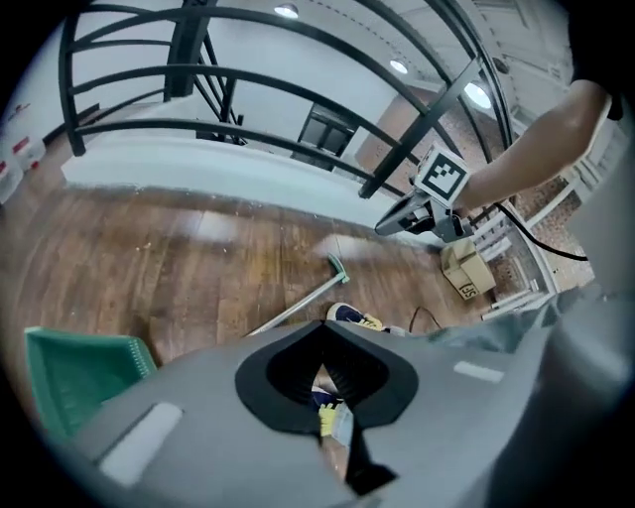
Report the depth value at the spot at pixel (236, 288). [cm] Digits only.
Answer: 34.0
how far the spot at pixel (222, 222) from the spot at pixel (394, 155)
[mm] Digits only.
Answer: 661
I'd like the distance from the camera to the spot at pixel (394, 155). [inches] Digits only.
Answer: 19.1
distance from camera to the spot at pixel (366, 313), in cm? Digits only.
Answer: 45.8
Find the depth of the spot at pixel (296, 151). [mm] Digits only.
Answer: 410
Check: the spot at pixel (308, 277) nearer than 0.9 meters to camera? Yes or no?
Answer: yes
